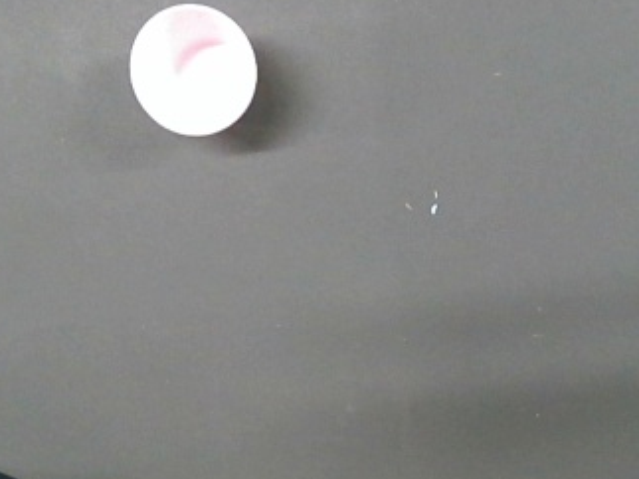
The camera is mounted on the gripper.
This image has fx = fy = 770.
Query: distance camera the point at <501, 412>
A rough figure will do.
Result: 59 centimeters
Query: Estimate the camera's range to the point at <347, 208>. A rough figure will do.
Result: 57 centimeters
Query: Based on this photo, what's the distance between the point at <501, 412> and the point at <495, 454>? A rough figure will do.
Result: 4 centimeters
